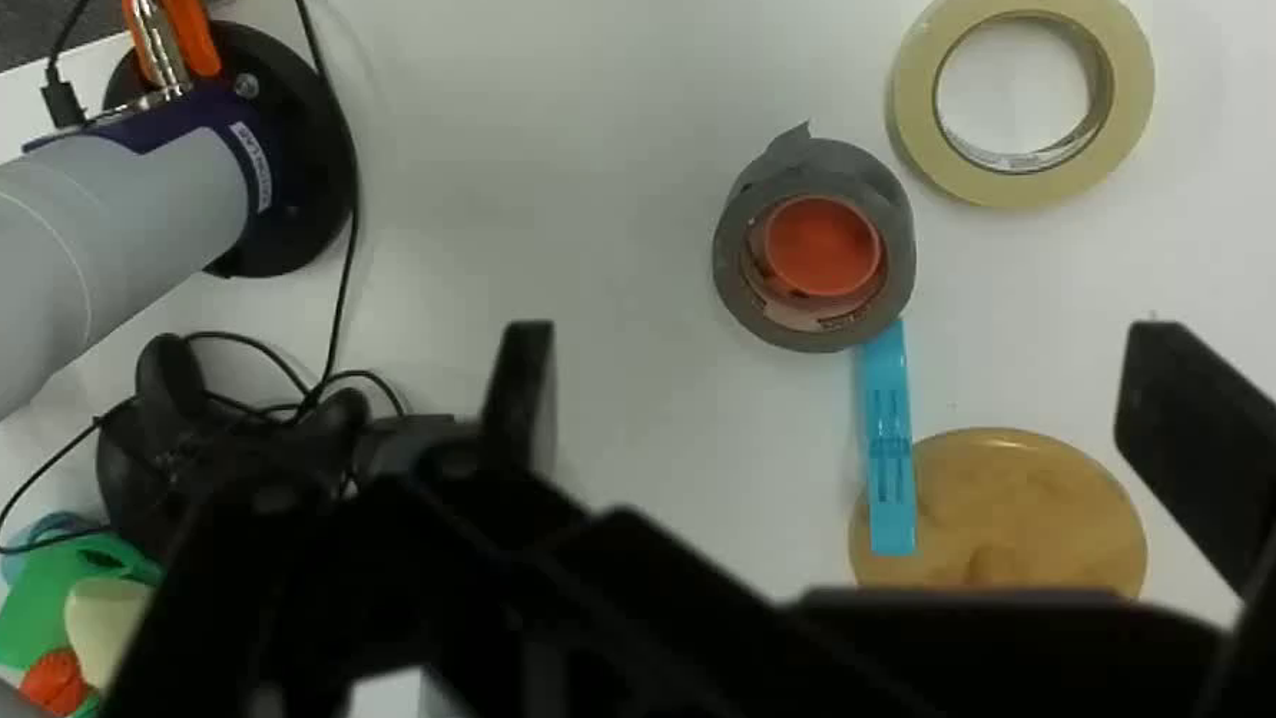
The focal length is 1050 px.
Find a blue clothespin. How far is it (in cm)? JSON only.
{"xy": [887, 446], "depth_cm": 56.3}
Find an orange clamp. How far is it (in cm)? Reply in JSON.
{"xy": [186, 27], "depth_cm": 59.2}
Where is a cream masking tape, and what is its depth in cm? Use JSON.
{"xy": [915, 93], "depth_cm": 52.8}
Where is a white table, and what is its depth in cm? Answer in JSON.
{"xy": [569, 132], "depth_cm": 58.9}
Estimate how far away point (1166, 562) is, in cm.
60.8
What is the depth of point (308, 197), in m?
0.621
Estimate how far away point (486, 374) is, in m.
0.661
